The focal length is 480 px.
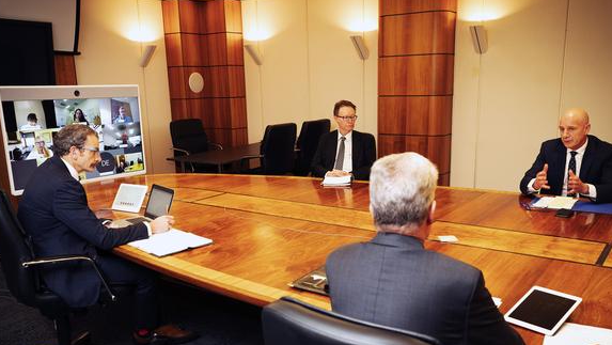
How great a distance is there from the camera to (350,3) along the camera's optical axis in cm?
630

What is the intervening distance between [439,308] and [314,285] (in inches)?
28.5

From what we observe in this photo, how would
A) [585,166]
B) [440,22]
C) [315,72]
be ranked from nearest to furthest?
[585,166] → [440,22] → [315,72]

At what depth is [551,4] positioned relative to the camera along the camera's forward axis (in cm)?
496

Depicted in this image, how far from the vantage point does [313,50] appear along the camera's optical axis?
267 inches

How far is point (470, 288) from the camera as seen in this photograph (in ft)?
3.70

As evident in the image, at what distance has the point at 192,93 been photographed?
7193mm

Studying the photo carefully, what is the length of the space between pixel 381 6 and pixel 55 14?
148 inches

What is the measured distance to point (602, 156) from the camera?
3025 millimetres

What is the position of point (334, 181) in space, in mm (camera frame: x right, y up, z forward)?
(219, -65, 3604)

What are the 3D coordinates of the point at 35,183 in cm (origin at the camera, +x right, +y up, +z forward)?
(-138, -5, 246)

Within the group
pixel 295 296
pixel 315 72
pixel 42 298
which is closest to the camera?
pixel 295 296

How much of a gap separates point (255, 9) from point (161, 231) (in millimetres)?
5429

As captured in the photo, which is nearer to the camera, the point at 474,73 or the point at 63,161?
the point at 63,161

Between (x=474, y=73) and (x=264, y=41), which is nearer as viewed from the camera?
(x=474, y=73)

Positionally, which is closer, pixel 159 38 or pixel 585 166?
pixel 585 166

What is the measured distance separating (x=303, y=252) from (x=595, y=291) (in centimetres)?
116

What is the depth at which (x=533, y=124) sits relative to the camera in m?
5.28

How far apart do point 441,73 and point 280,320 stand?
4867 millimetres

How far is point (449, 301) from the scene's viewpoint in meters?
1.12

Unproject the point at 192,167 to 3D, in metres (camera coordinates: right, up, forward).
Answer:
(-1.37, 0.06, 5.80)

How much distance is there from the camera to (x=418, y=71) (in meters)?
5.44

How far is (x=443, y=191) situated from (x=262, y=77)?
470 cm
